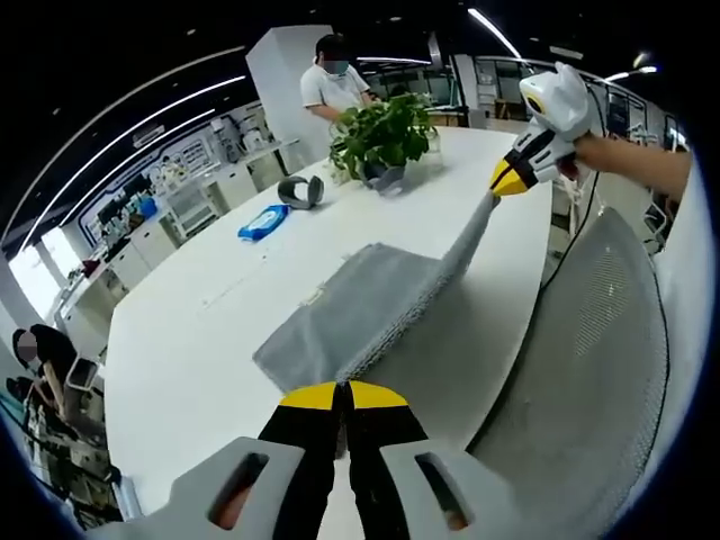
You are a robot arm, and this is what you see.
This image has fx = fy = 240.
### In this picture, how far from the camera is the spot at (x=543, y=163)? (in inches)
Depth: 7.2 inches.

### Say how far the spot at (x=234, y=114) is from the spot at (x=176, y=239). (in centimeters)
Best guess: 446.8 centimeters.

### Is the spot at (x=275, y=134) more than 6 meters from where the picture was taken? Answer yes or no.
No.

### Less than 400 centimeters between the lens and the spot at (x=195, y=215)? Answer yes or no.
Yes.

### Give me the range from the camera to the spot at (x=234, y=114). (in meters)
Maybe 4.519 meters.

